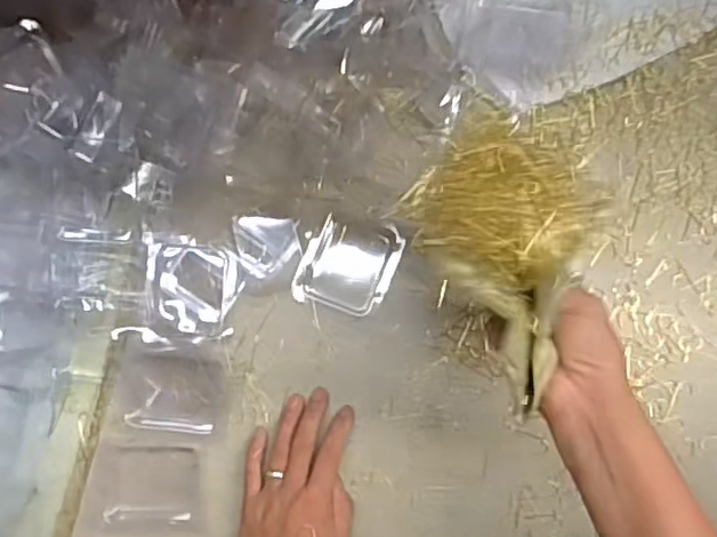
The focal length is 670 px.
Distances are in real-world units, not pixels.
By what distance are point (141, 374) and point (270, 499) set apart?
14.9 cm

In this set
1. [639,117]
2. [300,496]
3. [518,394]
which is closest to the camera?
[518,394]

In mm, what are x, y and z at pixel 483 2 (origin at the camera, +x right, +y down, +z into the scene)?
(108, -229, 582)

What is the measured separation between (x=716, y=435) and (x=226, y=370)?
0.412 meters

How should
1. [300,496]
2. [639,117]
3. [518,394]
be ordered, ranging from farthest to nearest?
[639,117], [300,496], [518,394]

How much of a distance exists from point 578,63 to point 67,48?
1.410 feet

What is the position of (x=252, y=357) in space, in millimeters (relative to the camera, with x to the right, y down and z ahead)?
(-91, 76, 575)

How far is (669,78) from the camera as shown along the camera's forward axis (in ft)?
1.981

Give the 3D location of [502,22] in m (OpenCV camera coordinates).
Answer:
(0.129, -0.220, 0.604)

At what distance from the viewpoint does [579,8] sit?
0.605m

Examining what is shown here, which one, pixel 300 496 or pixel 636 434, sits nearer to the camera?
pixel 636 434

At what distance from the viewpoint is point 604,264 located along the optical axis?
581 millimetres

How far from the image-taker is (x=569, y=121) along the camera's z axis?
0.597m

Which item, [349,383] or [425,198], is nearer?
[425,198]

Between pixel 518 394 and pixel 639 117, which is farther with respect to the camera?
pixel 639 117

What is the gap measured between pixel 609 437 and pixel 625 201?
0.253 m

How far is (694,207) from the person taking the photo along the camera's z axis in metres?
0.589

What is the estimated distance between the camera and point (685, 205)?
590 millimetres

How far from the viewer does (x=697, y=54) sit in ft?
1.987

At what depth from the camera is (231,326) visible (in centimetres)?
57.7

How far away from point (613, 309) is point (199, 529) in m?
0.392

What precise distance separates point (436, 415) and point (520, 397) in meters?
0.185

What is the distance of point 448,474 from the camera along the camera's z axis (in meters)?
0.559
